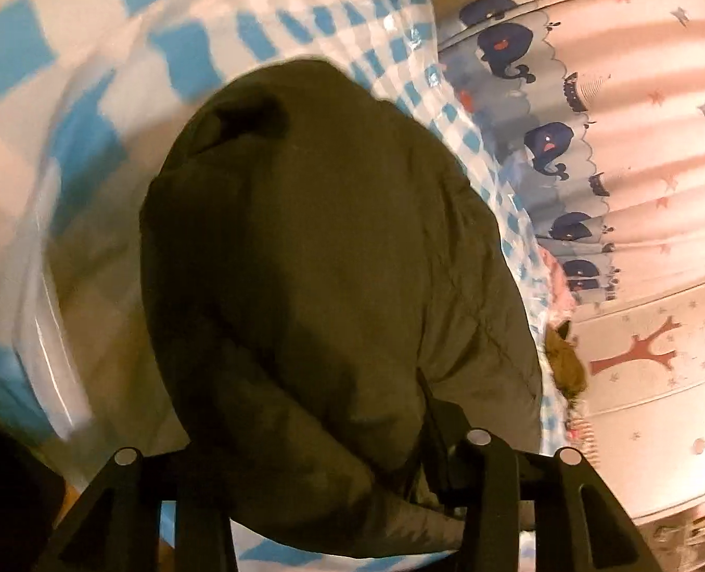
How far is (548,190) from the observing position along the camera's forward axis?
1083 millimetres

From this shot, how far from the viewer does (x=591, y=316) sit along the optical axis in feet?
5.045

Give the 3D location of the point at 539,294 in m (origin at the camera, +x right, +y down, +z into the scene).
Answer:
(0.745, 0.031, 1.123)

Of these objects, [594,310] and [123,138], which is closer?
[123,138]

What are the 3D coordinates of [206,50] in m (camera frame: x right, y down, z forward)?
(-0.093, -0.154, 0.150)

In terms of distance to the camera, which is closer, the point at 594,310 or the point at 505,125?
the point at 505,125

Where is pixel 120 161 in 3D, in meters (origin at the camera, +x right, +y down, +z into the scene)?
(-0.098, -0.054, 0.102)

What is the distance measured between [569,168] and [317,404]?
1342 mm

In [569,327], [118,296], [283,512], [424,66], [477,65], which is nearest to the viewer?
[283,512]

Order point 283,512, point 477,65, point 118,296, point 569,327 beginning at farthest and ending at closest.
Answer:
1. point 569,327
2. point 477,65
3. point 118,296
4. point 283,512

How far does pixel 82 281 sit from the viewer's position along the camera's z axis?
3.38 inches

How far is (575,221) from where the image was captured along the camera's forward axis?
1.141m

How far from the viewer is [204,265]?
0.079 meters

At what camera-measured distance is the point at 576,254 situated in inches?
50.39

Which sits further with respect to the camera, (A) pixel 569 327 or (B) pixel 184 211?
(A) pixel 569 327

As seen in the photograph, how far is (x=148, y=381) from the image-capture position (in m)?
0.099

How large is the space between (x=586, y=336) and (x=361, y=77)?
191.8 cm

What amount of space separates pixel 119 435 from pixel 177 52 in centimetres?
19.4

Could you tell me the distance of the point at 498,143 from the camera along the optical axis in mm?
1029

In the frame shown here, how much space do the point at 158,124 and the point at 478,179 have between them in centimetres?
78.6

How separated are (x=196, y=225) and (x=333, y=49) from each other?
15.39 inches

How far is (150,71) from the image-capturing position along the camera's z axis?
0.111m

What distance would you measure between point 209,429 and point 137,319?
0.196ft
